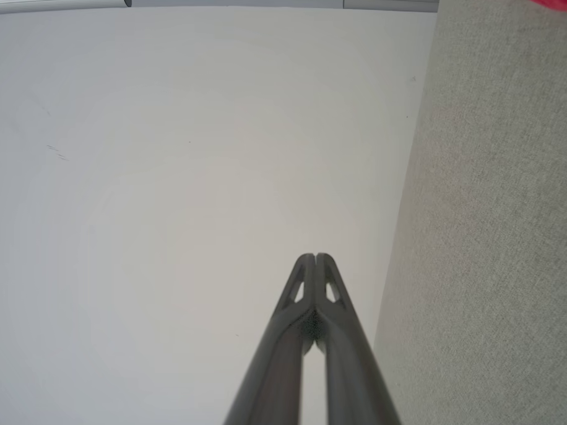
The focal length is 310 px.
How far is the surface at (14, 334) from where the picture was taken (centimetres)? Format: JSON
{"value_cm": 70.8}
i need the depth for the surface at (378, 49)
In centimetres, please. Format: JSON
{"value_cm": 49.3}
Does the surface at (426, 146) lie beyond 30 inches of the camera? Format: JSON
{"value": false}
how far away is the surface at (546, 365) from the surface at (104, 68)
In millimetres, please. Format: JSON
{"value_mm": 687}
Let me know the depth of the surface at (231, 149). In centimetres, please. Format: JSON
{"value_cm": 55.5}
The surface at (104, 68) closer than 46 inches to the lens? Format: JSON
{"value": true}
